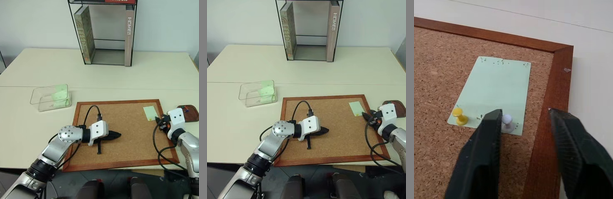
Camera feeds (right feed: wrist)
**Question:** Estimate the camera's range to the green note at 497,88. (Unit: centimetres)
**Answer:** Depth: 13.0 centimetres.

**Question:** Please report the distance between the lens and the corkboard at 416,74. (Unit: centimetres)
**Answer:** It's about 13.5 centimetres away.

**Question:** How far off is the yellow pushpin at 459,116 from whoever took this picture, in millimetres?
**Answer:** Estimated at 102 millimetres.

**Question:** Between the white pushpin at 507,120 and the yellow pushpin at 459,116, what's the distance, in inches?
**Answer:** It comes to 1.2 inches.

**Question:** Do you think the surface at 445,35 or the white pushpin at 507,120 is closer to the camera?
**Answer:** The white pushpin at 507,120, it seems.

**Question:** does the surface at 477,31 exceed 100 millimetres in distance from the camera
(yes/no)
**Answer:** yes

